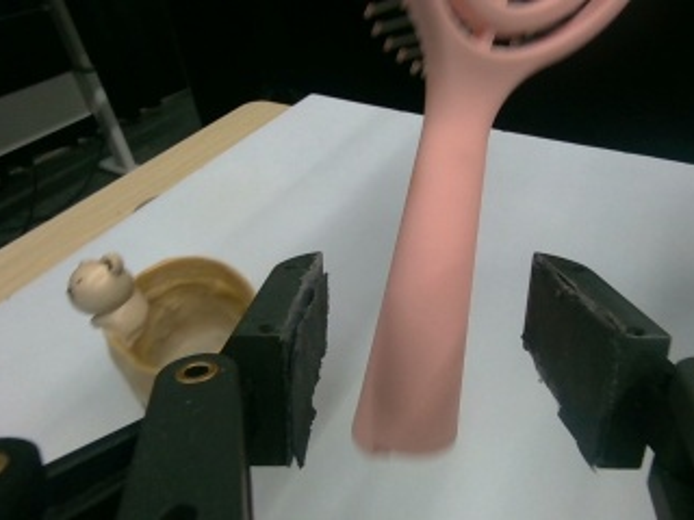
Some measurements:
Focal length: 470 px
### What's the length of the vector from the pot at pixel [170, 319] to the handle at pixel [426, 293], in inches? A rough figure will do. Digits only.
8

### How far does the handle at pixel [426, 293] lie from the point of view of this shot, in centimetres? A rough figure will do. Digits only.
12

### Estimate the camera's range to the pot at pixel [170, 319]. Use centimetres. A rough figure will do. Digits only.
27

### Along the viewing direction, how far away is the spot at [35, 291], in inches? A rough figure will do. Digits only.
14

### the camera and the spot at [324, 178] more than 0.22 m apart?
Yes.

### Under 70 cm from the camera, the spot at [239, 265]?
Yes.

